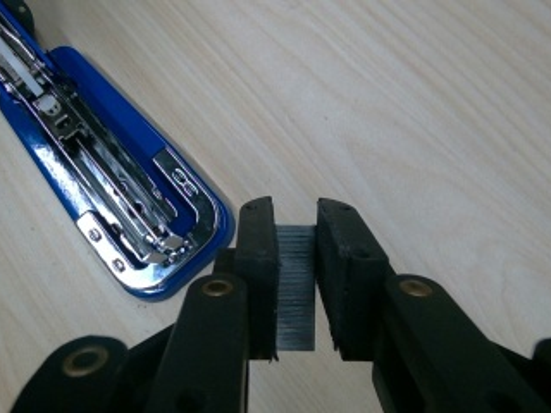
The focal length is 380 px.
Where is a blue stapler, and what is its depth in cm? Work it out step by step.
Location: (150, 215)
Edges: (29, 153), (109, 85)
Span in pixels = sqrt((109 - 29)^2 + (153 - 85)^2) = 105 px
Physical span: about 5.0 cm
Depth = focal length * physical span / span in pixels = 380 * 5.0 / 105 = 18.1 cm
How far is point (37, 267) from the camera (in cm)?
17.5
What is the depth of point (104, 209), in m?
0.17
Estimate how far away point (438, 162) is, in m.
0.17
